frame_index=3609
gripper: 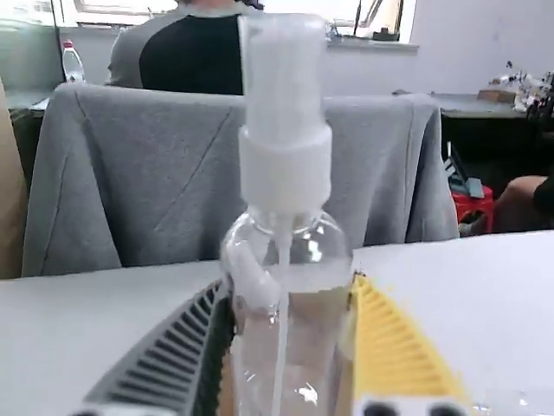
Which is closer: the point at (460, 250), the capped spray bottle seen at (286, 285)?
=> The capped spray bottle seen at (286, 285).
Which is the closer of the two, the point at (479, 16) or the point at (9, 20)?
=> The point at (9, 20).
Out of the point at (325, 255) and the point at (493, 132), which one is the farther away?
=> The point at (493, 132).
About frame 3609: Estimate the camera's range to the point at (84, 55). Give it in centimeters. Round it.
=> About 197 centimetres.
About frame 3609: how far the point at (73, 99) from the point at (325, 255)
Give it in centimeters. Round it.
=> About 40 centimetres.
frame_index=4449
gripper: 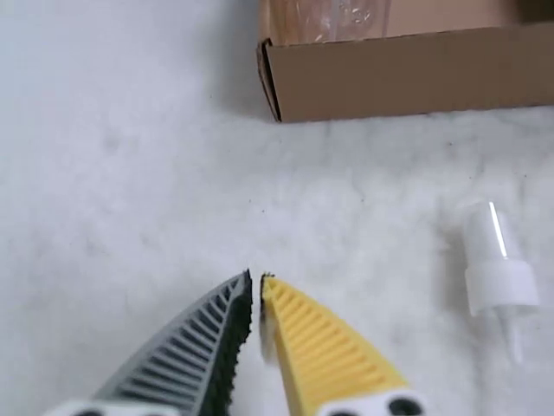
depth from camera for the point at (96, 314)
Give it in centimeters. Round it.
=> About 17 centimetres.
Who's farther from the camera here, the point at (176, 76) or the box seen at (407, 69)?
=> The point at (176, 76).
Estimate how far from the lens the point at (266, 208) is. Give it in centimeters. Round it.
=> About 18 centimetres.
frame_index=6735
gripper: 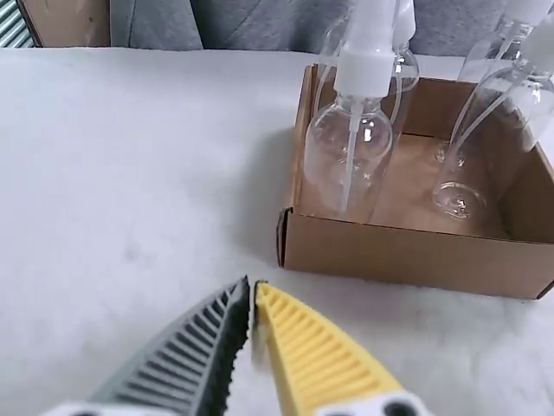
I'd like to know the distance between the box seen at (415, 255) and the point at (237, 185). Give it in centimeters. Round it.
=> About 13 centimetres.
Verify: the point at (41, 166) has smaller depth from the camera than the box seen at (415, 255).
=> No.
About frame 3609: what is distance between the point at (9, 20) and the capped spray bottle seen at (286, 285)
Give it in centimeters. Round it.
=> About 164 centimetres.
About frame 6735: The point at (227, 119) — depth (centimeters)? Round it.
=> About 33 centimetres.
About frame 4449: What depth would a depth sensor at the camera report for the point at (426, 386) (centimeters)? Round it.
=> About 14 centimetres.
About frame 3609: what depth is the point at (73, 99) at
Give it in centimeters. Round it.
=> About 41 centimetres.
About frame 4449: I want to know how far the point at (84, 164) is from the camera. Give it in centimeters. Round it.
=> About 20 centimetres.
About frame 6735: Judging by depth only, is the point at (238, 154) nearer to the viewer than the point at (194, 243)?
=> No.
